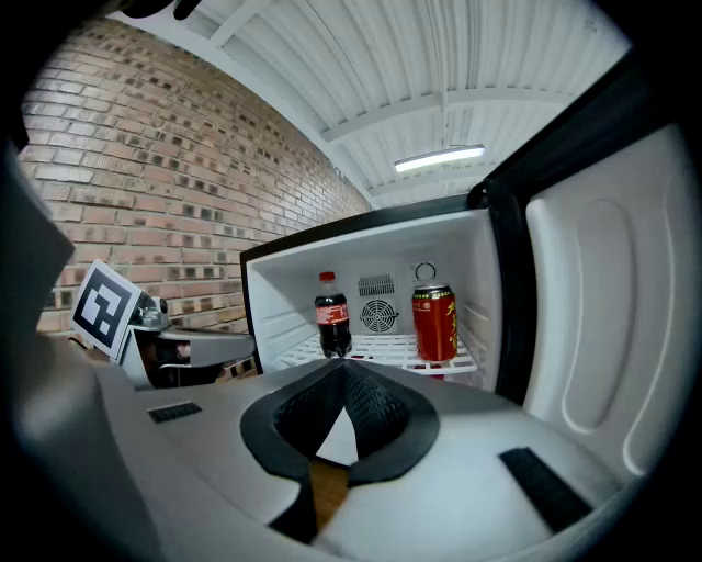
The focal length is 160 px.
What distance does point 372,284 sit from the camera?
402 mm

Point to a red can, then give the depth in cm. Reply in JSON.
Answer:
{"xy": [434, 323], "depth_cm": 21.2}

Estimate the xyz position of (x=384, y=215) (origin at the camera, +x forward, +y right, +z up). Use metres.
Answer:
(0.184, 0.038, 0.073)

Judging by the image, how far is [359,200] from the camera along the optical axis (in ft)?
6.88

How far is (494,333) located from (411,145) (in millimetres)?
2385

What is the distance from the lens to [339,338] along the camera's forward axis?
0.29 metres

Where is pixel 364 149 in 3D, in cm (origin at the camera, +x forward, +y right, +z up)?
(176.6, 16.2, 160.7)

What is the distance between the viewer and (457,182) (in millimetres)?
2340

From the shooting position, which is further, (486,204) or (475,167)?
(475,167)

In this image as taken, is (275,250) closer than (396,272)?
Yes

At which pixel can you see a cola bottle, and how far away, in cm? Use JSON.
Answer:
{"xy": [332, 316], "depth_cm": 28.2}

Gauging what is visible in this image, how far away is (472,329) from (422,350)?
0.08m

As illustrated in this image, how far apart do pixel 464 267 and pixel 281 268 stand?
1.062 ft

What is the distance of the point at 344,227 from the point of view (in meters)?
0.20

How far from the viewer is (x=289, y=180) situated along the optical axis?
0.94 m

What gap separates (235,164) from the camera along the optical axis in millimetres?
600

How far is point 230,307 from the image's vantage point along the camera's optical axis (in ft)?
1.93

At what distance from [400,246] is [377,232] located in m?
0.10

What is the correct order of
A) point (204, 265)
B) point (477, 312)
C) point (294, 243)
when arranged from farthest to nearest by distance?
point (204, 265) → point (294, 243) → point (477, 312)
